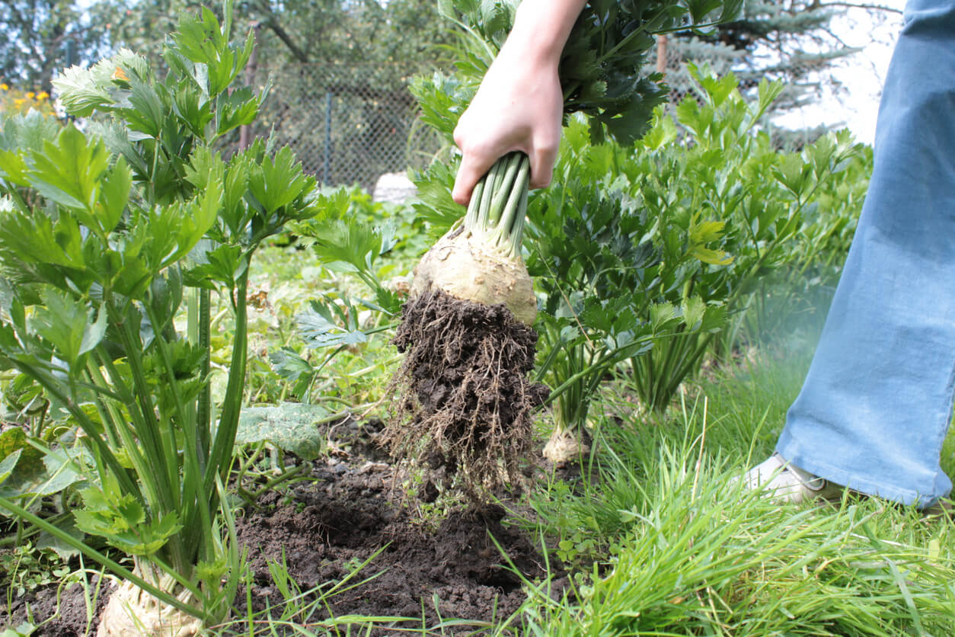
1. is the white sneaker behind the celery root in ground at (473,342) depth-wise
1. No
2. Yes
2
2. is pixel (952,24) behind pixel (534,109) depth-wise
1. No
2. Yes
2
3. How far off is pixel (943,57) from whoever took this picture?
1. 40.7 cm
2. 13.0 cm
3. 23.0 cm
4. 72.2 cm
4
4. Where along the depth axis is pixel (327,523), counting from the camera?
1. 130.7 cm
2. 33.4 cm
3. 66.0 cm
4. 258.9 cm
3
5. Give me the direct distance from the celery root in ground at (473,342) to the white sneaker at (789,482).
1. 38.6 cm
2. 27.1 cm
1
